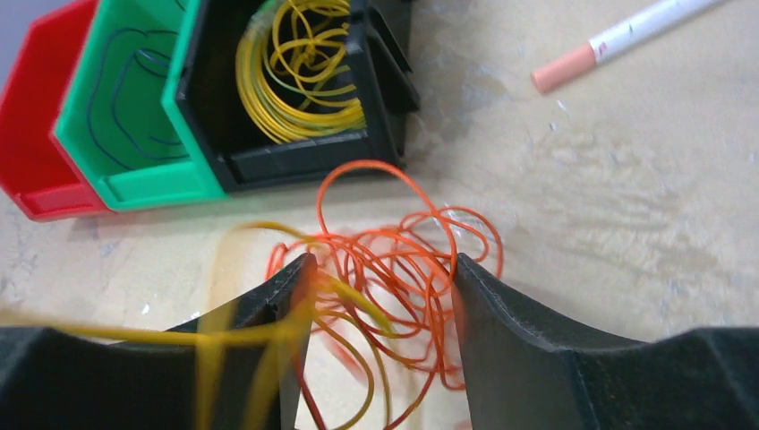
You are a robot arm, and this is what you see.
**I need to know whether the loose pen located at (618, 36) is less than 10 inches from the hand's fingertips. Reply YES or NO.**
YES

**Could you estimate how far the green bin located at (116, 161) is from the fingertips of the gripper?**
9.7 inches

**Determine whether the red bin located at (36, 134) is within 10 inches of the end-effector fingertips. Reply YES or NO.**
NO

